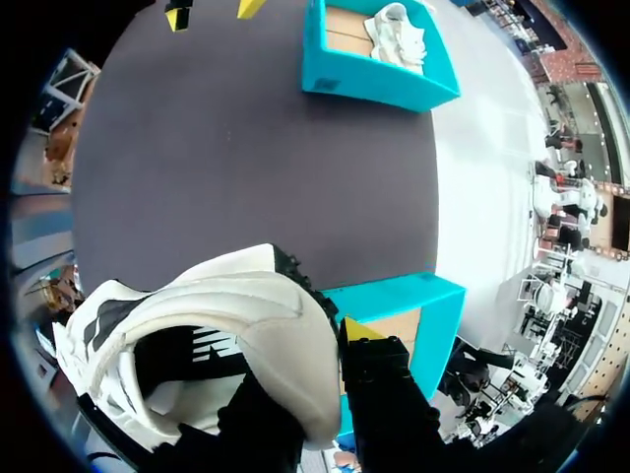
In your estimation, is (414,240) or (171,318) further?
(414,240)

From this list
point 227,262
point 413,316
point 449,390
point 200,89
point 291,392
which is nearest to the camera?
point 291,392

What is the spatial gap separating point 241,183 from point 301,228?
138mm

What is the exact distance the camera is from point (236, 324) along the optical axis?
0.07 meters

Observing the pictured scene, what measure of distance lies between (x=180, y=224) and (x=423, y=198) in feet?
1.72

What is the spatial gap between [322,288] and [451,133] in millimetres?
881

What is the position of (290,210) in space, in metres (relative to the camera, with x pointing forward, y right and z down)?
(0.370, -0.071, -0.058)

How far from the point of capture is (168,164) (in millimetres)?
283

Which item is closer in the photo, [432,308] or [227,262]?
[227,262]

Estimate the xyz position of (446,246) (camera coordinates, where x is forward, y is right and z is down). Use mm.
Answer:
(804, 509, 20)

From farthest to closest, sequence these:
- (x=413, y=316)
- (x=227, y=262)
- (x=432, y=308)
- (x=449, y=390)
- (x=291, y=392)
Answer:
(x=449, y=390), (x=413, y=316), (x=432, y=308), (x=227, y=262), (x=291, y=392)

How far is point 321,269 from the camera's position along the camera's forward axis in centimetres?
40.5

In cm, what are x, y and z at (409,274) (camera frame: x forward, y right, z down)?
(47.2, 19.4, 7.8)

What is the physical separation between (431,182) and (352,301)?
0.34 metres

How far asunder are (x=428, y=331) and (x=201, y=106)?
2.410ft

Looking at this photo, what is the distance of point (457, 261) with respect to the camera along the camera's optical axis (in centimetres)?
84.0

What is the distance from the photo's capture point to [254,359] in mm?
60

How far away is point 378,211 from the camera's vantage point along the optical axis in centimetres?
42.0

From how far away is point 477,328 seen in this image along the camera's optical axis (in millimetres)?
993

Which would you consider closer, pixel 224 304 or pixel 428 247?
pixel 224 304

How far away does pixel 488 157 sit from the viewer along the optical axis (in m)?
0.82

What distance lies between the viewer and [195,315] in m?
0.07

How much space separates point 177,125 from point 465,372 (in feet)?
5.41
